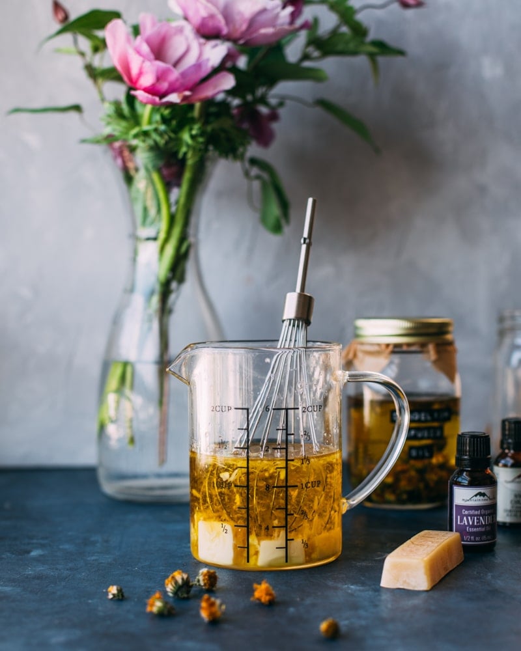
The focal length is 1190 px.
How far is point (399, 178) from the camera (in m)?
0.971
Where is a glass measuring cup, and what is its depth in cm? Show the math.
Pixel: (271, 451)
Endpoints: (271, 342), (271, 568)
Apparent size = 568 - 342 = 226 px
Real size ~ 13.2 cm
Depth = focal length * real size / apparent size = 1190 * 13.2 / 226 = 69.5 cm
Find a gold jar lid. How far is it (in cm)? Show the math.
Pixel: (404, 329)
Endpoints: (354, 331), (452, 329)
Apparent size = sqrt((452 - 354)**2 + (331 - 329)**2) = 98 px
Real size ~ 6.7 cm
Depth = focal length * real size / apparent size = 1190 * 6.7 / 98 = 81.4 cm
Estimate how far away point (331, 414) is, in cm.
71.5
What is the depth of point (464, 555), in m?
0.726
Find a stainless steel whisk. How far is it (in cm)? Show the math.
Pixel: (288, 353)
Endpoints: (263, 453), (316, 201)
Apparent size = sqrt((316 - 263)**2 + (453 - 201)**2) = 258 px
Real size ~ 15.1 cm
Depth = focal length * real size / apparent size = 1190 * 15.1 / 258 = 69.6 cm
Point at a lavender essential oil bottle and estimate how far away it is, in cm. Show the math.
Pixel: (473, 493)
Endpoints: (471, 431), (475, 550)
Apparent size = sqrt((475 - 471)**2 + (550 - 431)**2) = 119 px
Real size ~ 7.3 cm
Depth = focal length * real size / apparent size = 1190 * 7.3 / 119 = 73.0 cm
